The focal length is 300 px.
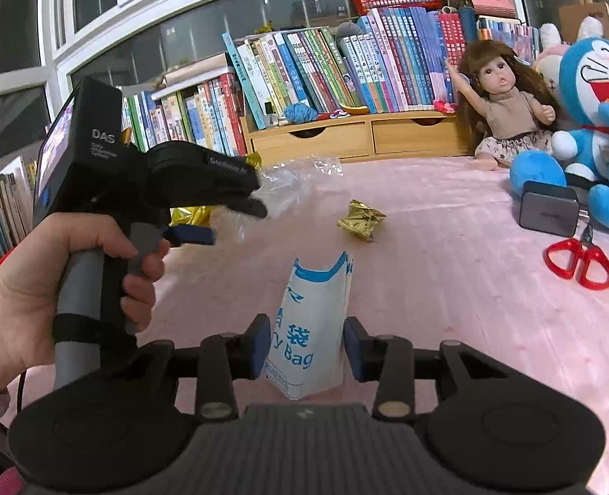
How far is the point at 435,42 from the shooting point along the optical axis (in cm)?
48.7

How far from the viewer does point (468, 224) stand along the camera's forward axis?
28.0cm

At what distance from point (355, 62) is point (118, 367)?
2.043ft

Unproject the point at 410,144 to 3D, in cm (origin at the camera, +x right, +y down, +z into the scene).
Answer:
(21.3, -20.7, 56.9)

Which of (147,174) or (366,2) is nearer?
(147,174)

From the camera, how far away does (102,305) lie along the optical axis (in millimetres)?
121

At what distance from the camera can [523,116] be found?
0.382 meters

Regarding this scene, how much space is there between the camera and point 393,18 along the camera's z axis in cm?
47.6

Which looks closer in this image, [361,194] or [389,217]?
[389,217]

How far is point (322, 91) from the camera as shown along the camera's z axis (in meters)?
0.603

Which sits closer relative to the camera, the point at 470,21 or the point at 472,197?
the point at 472,197

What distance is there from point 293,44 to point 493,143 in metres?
0.456

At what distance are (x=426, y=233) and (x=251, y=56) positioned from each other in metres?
0.552

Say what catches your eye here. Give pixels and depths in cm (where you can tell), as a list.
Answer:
- gold wrapper (361, 221): 29.7 cm
- white-and-blue paper bag (310, 315)

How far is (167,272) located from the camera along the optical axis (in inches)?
11.86

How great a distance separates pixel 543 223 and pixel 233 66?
2.089 feet

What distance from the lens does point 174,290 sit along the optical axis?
0.269 meters

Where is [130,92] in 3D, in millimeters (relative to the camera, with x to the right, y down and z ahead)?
(-426, -379, 590)
